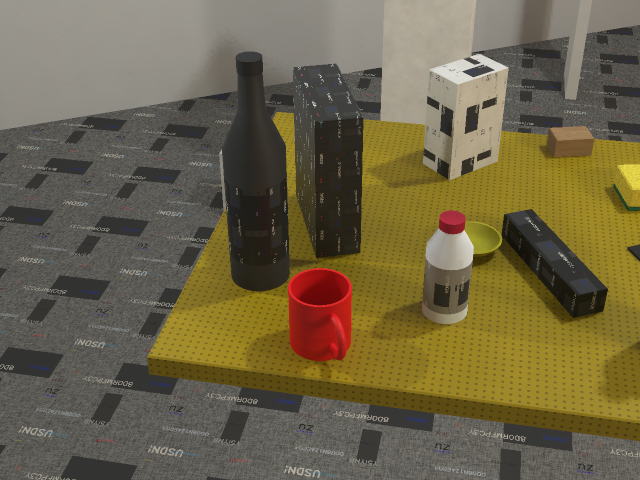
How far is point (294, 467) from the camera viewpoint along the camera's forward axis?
7.029 feet

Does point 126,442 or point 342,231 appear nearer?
point 342,231

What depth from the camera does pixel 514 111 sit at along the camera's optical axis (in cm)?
362.3

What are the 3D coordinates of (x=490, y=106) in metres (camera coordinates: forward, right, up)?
(1.374, 0.252, 0.197)

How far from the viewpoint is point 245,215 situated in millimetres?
1116

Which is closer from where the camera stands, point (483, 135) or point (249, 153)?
point (249, 153)

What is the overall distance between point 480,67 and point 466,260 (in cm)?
39.8

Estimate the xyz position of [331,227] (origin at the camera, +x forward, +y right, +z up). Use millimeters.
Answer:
(1213, 15, 16)

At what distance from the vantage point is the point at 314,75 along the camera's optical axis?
4.039ft

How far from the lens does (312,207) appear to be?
1.218m

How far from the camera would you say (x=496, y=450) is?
2.181 m

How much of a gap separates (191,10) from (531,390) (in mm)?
2813

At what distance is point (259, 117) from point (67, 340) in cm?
162.8

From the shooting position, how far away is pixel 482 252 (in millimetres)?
1214

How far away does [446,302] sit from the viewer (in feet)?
3.623

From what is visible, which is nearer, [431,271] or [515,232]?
[431,271]

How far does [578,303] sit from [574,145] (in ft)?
1.329

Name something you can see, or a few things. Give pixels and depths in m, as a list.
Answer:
- box [464, 115]: 1.350 m
- block [570, 141]: 1.441 m
